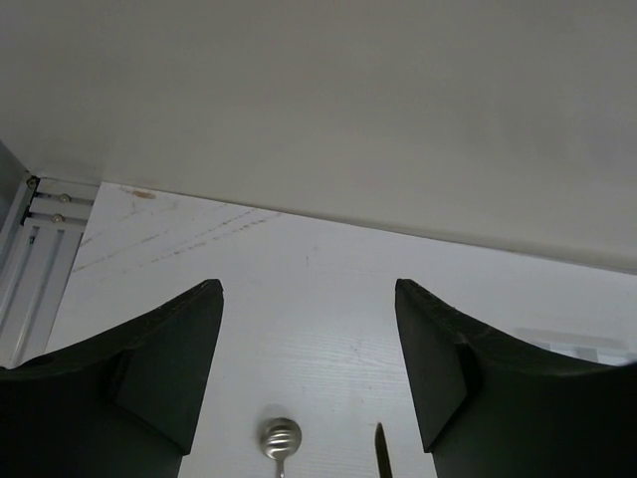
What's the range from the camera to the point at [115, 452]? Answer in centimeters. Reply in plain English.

Close to 7.6 centimetres.

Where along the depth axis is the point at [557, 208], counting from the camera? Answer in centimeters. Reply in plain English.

49.9 centimetres, roughly.

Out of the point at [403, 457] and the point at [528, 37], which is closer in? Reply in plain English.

The point at [528, 37] is closer to the camera.

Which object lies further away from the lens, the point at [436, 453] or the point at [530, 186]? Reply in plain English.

The point at [530, 186] is the farther one.

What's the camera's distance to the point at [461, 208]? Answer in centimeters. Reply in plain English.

51.9 centimetres or so.

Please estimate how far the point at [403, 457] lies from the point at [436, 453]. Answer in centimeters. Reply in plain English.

Roughly 45.0 centimetres in a straight line.

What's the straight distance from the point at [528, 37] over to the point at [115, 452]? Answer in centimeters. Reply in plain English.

About 31.8 centimetres.

